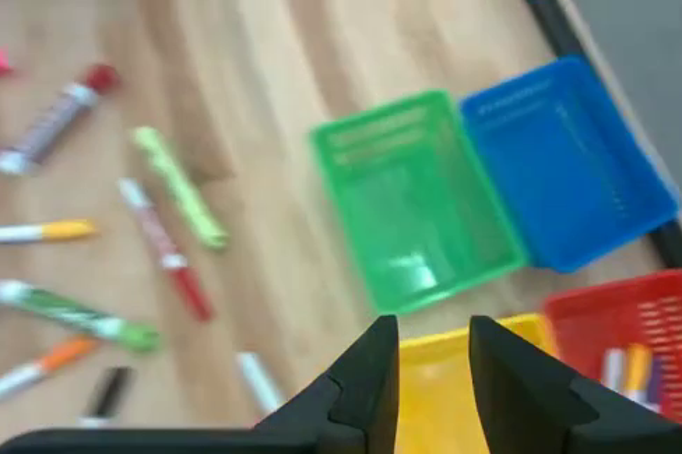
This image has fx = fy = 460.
(1) Is the red bin at (668, 301) farther from the gripper's fingertips than 64 cm, taking the shortest straight path? Write 1 for yes and 0 for no.
Solution: 0
(2) the spot where the red bin at (668, 301) is: what camera-relative move (left/right, up/down, forward/back) gets the yellow bin at (429, 404) there? In cm, please.
Solution: right by 18 / up by 8 / back by 0
